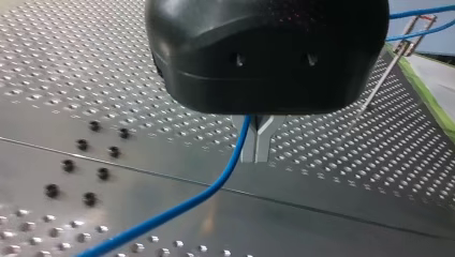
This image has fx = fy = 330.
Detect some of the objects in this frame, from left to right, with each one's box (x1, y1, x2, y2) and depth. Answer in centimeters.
black screw: [45, 184, 60, 198]; 26.5 cm
black screw: [62, 160, 74, 172]; 28.8 cm
black screw: [76, 139, 88, 151]; 31.0 cm
black screw: [83, 193, 98, 207]; 26.8 cm
black screw: [89, 121, 101, 132]; 33.3 cm
black screw: [98, 168, 111, 181]; 29.2 cm
black screw: [108, 147, 120, 158]; 31.7 cm
black screw: [119, 128, 130, 139]; 33.7 cm

